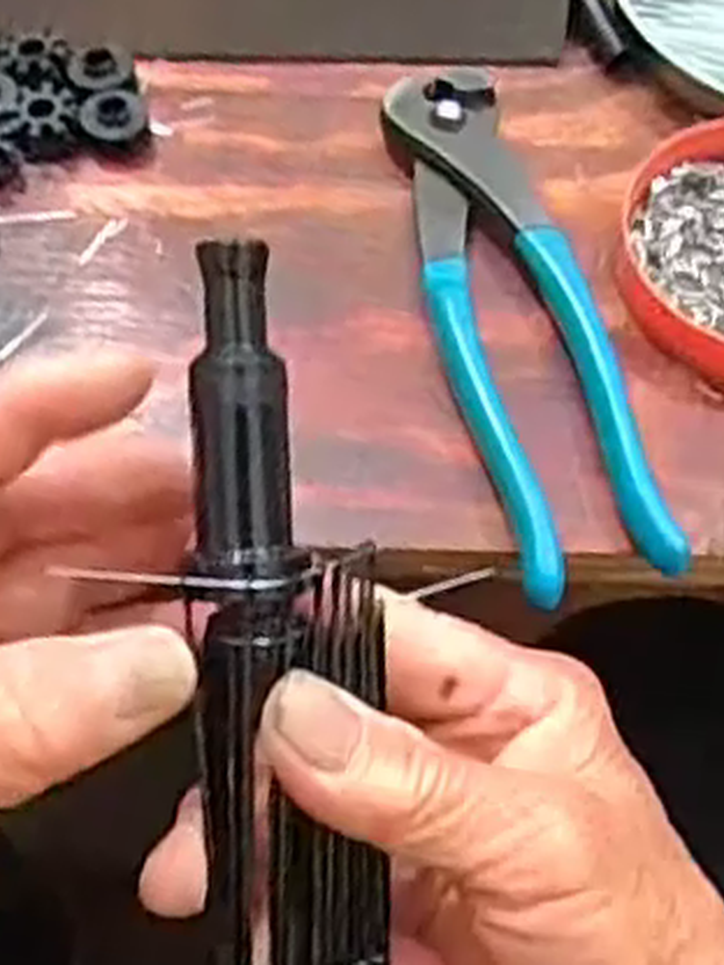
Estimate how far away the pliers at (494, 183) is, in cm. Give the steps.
Opposite edges: (467, 69), (653, 568)
Physical size parallel to the image plane ≈ 14.0 cm
Size in pixels = √((653 - 467)² + (568 - 69)²) = 533 px
Focal length ≈ 1350 px
Depth = focal length × physical size / size in pixels = 1350 × 14.0 / 533 = 35.5 cm
